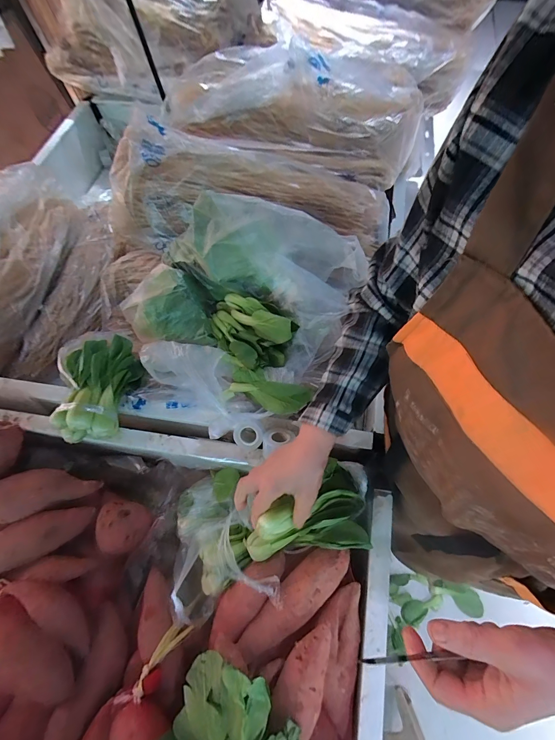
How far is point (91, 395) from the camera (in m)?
0.501
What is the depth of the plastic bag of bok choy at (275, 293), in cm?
54.1
